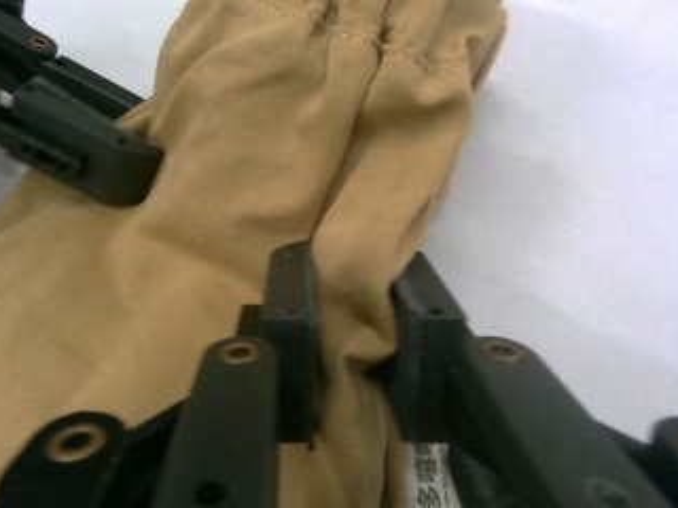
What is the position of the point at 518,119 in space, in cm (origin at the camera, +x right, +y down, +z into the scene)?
(5.0, -3.8, 13.5)

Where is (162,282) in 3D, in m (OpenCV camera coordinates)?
(-0.042, 0.007, 0.106)

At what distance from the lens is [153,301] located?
10.4cm

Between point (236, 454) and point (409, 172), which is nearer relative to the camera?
point (236, 454)

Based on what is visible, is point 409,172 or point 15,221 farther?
point 15,221

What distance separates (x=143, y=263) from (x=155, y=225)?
10mm

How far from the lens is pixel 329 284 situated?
0.297 feet

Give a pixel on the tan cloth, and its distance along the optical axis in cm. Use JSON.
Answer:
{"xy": [276, 138], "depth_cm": 9.6}

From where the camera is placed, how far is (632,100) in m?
0.130

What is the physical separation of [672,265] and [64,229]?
15.4 centimetres

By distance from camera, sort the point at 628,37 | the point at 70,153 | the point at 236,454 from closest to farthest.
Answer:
the point at 236,454
the point at 70,153
the point at 628,37

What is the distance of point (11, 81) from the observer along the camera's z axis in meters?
0.133

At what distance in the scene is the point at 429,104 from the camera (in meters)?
0.089

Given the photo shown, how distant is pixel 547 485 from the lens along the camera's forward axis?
47 millimetres

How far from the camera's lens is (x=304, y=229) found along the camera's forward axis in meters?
0.098

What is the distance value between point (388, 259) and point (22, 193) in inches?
4.73

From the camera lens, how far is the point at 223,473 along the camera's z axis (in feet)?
0.150

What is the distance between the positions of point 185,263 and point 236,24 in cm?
5.5
